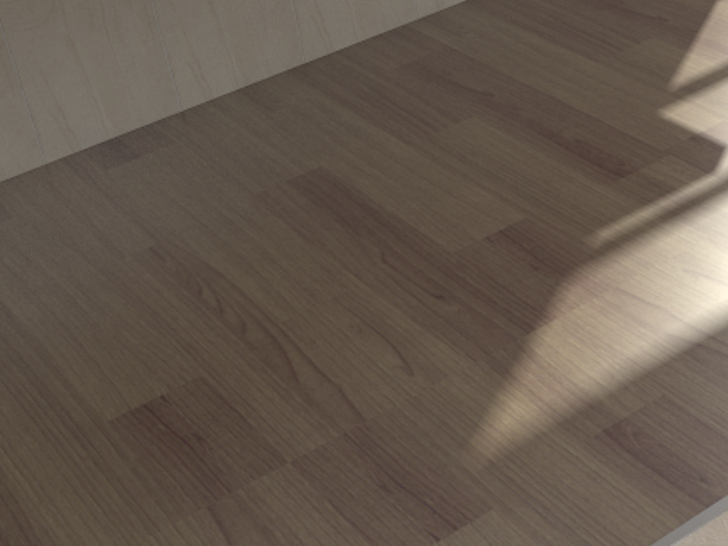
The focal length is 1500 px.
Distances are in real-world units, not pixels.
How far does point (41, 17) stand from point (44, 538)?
4.05 feet

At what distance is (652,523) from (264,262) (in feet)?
3.20

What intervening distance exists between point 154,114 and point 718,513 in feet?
5.60

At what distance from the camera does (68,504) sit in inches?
87.3

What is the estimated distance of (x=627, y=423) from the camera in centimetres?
213

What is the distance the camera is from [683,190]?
104 inches

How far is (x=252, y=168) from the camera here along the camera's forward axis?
2.99 meters

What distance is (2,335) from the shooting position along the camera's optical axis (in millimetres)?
2629

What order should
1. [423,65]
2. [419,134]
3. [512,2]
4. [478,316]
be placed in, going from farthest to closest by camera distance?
1. [512,2]
2. [423,65]
3. [419,134]
4. [478,316]

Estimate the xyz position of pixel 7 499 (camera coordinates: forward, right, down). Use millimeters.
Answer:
(2254, -503, 321)

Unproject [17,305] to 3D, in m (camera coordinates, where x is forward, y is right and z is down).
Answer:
(2.71, -0.59, 0.05)

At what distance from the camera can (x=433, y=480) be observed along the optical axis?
2.11 m

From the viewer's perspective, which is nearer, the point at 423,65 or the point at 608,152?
the point at 608,152

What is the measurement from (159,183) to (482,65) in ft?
2.41

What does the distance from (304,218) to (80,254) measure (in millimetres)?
410

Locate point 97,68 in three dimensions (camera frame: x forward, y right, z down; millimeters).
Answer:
(3127, -539, -419)

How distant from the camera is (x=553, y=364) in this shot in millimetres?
2279

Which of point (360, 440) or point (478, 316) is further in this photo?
point (478, 316)

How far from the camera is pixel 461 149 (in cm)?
291

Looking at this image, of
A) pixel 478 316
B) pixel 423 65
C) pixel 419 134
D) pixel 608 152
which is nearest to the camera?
pixel 478 316

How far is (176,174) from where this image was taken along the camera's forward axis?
9.91 feet

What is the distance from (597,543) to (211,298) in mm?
924

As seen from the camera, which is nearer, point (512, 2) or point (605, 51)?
point (605, 51)
